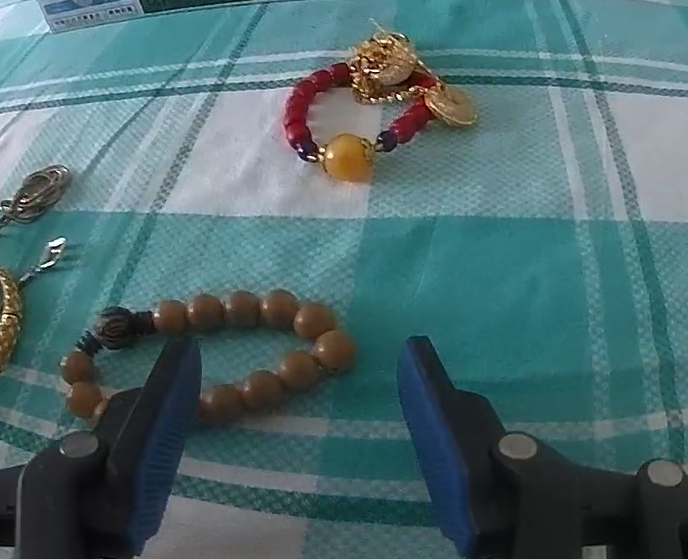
What depth does the camera see the surface at [504, 230] at?
Options: 0.165 meters | 0.254 meters
0.165 meters

Does the surface at [327, 481] appear deeper in the image than the surface at [473, 285]?
Options: No | Yes
No

Can you see whether the surface at [558, 188] or the surface at [513, 25] is farther from the camera?
Options: the surface at [558, 188] | the surface at [513, 25]
the surface at [513, 25]

What's the depth to the surface at [638, 344]?
Options: 0.136 meters | 0.253 meters
0.136 meters

